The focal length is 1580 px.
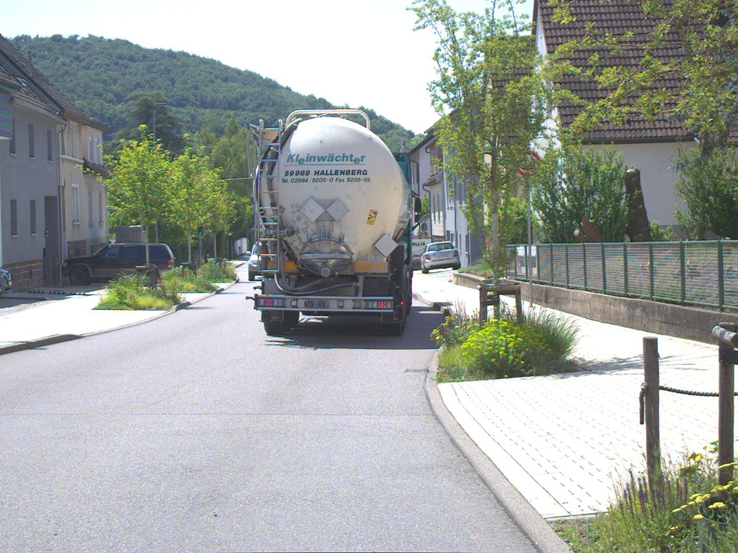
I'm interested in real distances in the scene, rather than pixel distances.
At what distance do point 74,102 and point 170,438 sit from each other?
176 feet

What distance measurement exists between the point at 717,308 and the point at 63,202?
152ft

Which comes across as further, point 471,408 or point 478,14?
point 478,14

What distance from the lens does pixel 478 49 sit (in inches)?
774

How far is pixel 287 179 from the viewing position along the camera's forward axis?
2586cm

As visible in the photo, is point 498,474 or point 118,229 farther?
point 118,229

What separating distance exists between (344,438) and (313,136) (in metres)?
13.0

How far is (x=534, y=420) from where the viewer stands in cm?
1407

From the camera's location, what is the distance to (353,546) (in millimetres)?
8397

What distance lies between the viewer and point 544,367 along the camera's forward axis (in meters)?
18.6

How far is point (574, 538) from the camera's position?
8.36 metres

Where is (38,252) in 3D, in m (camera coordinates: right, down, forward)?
(-11.96, -0.87, 57.03)

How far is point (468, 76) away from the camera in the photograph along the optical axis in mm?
19951

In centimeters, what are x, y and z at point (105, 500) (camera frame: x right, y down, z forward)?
(-166, 140, 995)

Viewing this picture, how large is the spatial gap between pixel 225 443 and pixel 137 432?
1.15m

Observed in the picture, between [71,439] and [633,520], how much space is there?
6.32m

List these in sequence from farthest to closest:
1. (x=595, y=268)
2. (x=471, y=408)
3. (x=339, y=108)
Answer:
(x=595, y=268)
(x=339, y=108)
(x=471, y=408)

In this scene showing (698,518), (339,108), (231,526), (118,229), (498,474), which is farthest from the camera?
(118,229)

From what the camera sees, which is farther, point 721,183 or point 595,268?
point 721,183

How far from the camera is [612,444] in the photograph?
472 inches

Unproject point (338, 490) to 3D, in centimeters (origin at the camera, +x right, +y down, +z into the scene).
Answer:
(-20, 140, 1041)

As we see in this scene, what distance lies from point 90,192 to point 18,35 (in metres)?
8.39

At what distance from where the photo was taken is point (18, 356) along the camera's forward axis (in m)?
23.2
